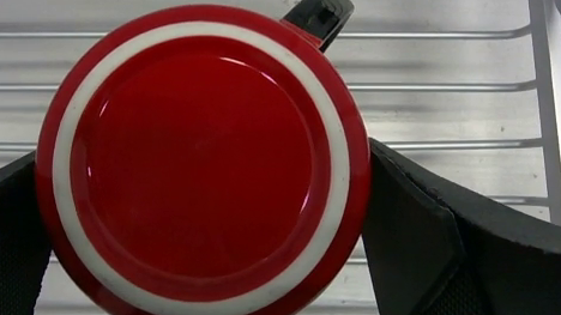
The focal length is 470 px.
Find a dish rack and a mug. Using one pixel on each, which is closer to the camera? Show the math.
Dish rack: pixel (547, 102), depth ≈ 17.7 cm
Mug: pixel (203, 169), depth ≈ 11.1 cm
Compare the depths: 11.1 < 17.7
Closer to the camera: mug
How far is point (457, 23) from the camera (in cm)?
25.0
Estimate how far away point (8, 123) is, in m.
0.243
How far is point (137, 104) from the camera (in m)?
0.114
